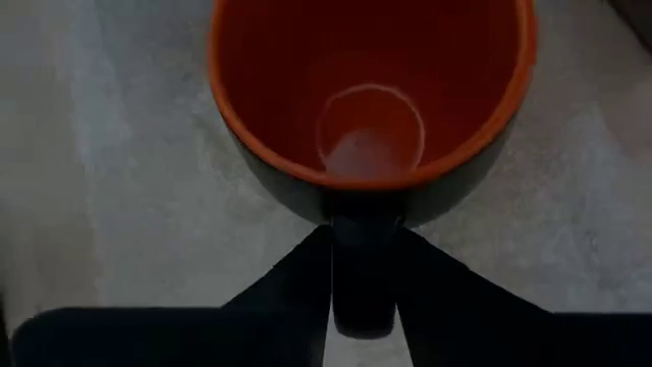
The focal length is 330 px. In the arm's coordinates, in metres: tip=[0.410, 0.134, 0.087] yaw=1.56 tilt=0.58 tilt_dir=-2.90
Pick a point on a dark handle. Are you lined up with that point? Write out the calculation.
Dark handle: at (364, 269)
Going straight down, the gripper lands at: (359, 240)
Offset right in the picture ≈ 0.002 m
Offset up in the picture ≈ -0.008 m
Picture right, in the arm's axes = (cos(yaw), sin(yaw)) = (cos(1.56), sin(1.56)) = (0.011, 1.000)
Picture up, in the arm's axes = (-sin(yaw), cos(yaw)) = (-1.000, 0.011)
Move = offset right · picture right + offset up · picture up = 0.002 · (0.011, 1.000) + (-0.008) · (-1.000, 0.011) = (0.008, 0.002) m
Target = tip + move = (0.410, 0.134) + (0.008, 0.002) = (0.418, 0.136) m
Distance to move = √(0.008² + 0.002²) = 0.008 m
Lined up (within 0.02 m)? 0.008 < 0.02, so yes
